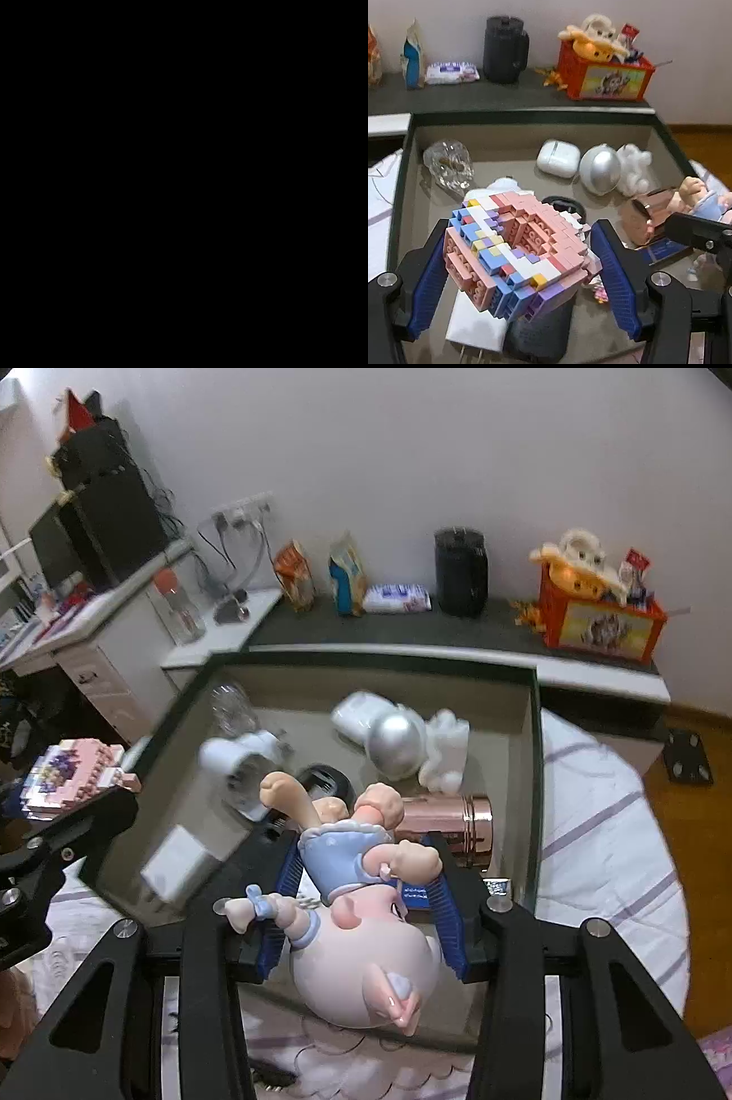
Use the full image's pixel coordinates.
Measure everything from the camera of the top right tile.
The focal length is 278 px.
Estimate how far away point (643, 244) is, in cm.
22.5
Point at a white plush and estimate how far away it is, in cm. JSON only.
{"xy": [636, 168], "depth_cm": 25.3}
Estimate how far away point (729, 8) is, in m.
0.997
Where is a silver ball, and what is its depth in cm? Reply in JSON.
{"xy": [599, 169], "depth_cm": 25.7}
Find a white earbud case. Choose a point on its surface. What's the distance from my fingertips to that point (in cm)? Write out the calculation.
Where the fingertips would meet: at (520, 225), depth ~ 13.1 cm
White earbud case: at (558, 157), depth ~ 28.2 cm
Forward = object depth - fingertip depth = 28.2 - 13.1 = 15.1 cm
Right of the fingertips ~ 3.8 cm
Down from the fingertips ~ -3.0 cm
Distance = sqrt(forward**2 + right**2 + down**2) = sqrt(15.1**2 + 3.8**2 + (-3.0)**2) = 15.9 cm
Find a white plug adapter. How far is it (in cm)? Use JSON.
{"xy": [476, 328], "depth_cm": 15.7}
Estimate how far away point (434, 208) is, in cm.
24.7
